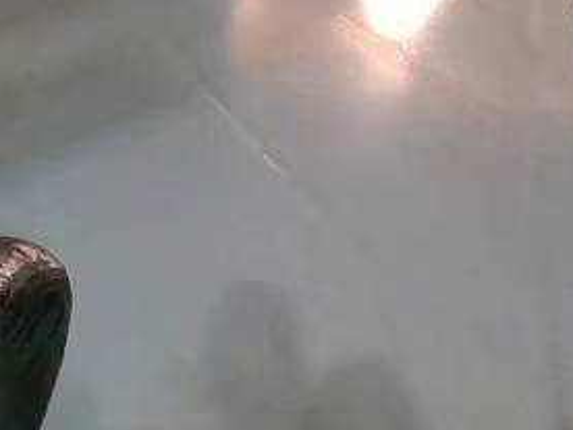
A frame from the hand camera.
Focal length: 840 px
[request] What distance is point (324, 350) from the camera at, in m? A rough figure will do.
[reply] 0.23 m from the camera.
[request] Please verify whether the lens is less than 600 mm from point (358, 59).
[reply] yes
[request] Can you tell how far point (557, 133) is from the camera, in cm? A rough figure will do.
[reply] The depth is 39 cm.
